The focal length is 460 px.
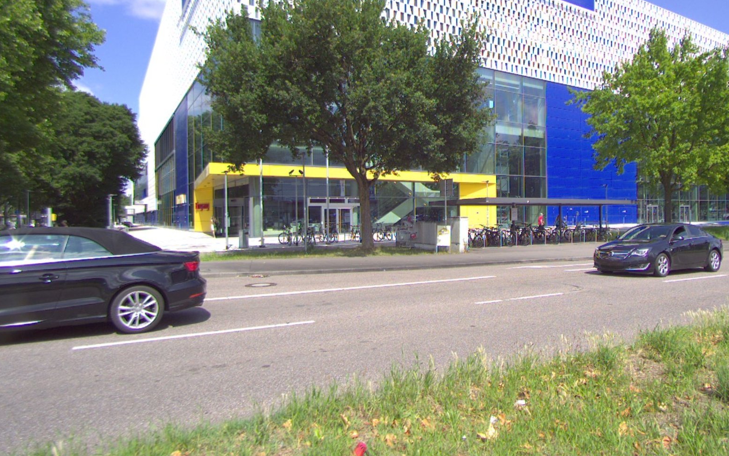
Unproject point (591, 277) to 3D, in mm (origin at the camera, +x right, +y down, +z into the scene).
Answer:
(5368, 1111, 10669)

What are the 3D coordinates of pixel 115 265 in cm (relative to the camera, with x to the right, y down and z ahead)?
(-323, 46, 627)

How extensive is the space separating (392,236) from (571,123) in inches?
1221

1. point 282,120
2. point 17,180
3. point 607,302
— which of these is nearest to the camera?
point 607,302

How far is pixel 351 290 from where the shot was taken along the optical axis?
9123 millimetres

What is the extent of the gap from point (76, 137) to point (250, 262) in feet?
183

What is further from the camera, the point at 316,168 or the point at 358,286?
the point at 316,168

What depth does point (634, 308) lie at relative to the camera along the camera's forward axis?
6.59 m

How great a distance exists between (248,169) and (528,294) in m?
28.3

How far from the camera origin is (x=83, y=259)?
247 inches

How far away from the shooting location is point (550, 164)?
49.0 metres

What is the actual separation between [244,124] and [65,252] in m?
11.1

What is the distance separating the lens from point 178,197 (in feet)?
196

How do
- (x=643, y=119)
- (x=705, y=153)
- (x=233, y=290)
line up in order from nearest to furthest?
(x=233, y=290) → (x=643, y=119) → (x=705, y=153)

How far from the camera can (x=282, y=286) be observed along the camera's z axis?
32.9ft

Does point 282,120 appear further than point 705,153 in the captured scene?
No

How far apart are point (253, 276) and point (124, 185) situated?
69251 millimetres

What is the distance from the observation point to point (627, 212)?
5589 centimetres

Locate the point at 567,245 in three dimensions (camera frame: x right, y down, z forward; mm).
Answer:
(10449, 898, 23315)

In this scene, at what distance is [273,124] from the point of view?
16.5 m

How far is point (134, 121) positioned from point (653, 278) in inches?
2743

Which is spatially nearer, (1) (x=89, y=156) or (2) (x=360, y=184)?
(2) (x=360, y=184)

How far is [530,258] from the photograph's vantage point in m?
17.6
